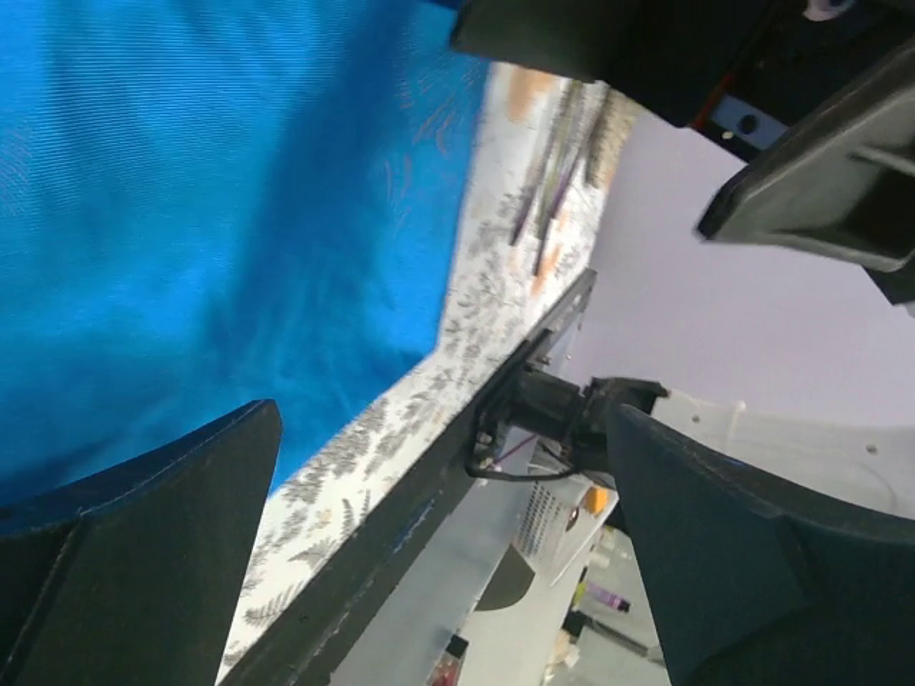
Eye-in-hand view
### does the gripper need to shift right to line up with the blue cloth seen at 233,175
no

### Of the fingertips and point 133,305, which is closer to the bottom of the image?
the fingertips

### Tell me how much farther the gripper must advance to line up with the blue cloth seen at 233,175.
5.0 cm

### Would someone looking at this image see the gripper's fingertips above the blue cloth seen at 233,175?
no

